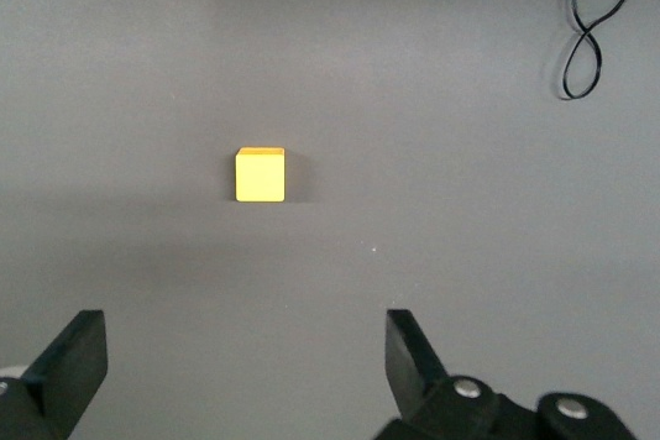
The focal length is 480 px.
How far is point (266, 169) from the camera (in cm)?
49.6
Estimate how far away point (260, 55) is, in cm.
53.2
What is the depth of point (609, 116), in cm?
53.6
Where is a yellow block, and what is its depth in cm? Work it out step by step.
Pixel: (260, 165)
Opposite edges: (236, 174), (284, 174)
Apparent span = 284 − 236 = 48 px
Physical span ≈ 5.0 cm
Distance = focal length × physical span ÷ apparent span = 480 × 5.0 ÷ 48 = 50.0 cm
